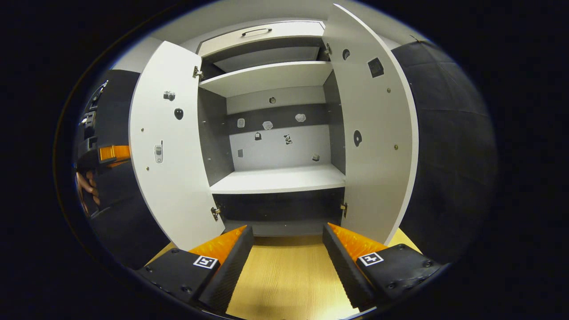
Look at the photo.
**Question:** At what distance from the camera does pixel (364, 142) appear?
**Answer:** Roughly 0.232 m

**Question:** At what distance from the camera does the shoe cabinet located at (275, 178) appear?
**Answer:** Roughly 0.439 m

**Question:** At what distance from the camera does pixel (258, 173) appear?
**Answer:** Roughly 0.505 m

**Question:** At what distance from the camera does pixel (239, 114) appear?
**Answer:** Roughly 0.517 m

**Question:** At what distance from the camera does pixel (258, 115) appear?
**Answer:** Roughly 0.515 m

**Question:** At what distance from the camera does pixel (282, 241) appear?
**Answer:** Roughly 0.426 m

